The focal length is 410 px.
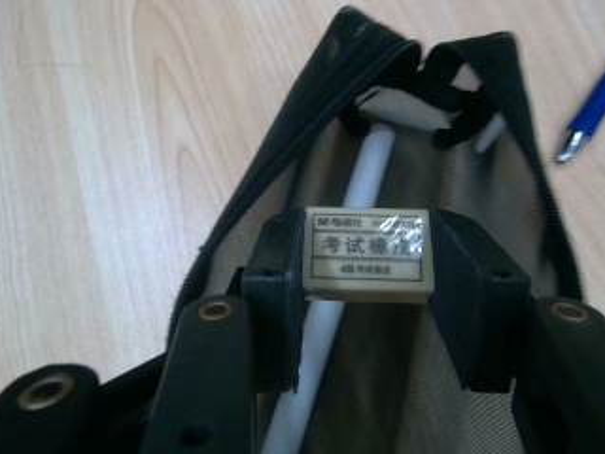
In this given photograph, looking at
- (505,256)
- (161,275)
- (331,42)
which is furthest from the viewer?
(161,275)

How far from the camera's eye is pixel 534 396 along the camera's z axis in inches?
2.63

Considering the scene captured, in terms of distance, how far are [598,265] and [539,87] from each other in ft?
0.291

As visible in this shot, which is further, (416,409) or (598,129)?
(598,129)

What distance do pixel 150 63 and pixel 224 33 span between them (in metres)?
0.039

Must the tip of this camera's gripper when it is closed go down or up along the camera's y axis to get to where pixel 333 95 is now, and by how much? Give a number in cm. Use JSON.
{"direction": "up", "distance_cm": 4.3}

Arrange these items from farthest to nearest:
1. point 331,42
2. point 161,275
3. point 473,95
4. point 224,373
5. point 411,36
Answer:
point 411,36
point 161,275
point 473,95
point 331,42
point 224,373

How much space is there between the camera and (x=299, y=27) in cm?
20.5

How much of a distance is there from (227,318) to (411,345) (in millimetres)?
110

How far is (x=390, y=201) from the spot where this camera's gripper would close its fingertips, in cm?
7.3

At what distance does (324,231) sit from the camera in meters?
0.105

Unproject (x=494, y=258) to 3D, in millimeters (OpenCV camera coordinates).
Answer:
(37, 6, 77)

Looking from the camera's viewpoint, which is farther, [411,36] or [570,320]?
[411,36]

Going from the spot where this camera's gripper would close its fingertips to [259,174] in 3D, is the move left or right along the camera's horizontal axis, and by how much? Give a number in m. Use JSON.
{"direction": "left", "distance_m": 0.026}

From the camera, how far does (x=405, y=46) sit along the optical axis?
125mm

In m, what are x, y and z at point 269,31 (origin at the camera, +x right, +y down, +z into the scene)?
(-0.016, -0.097, 0.205)

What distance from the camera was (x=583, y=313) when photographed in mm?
67

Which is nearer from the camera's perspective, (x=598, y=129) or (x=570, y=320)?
(x=570, y=320)

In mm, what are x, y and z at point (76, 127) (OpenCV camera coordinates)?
(-103, -45, 193)

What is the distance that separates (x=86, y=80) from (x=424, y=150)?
0.532 ft

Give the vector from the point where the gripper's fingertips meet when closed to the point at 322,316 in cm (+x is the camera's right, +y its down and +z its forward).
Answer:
(-0.8, 2.7, 4.3)

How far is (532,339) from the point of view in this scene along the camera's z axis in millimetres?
68

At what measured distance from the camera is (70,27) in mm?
208

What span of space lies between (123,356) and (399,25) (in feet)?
0.648

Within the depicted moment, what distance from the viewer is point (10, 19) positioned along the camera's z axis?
0.210m

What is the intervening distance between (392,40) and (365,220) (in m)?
0.060

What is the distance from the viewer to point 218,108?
0.193m
